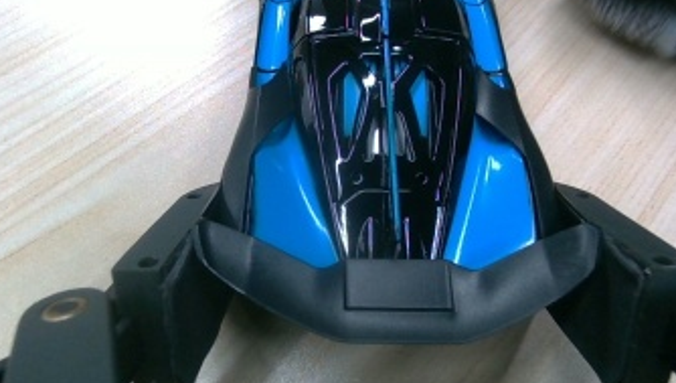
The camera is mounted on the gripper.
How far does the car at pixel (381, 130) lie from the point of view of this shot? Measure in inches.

3.1 inches

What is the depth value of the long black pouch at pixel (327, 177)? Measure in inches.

I can't spot any long black pouch.

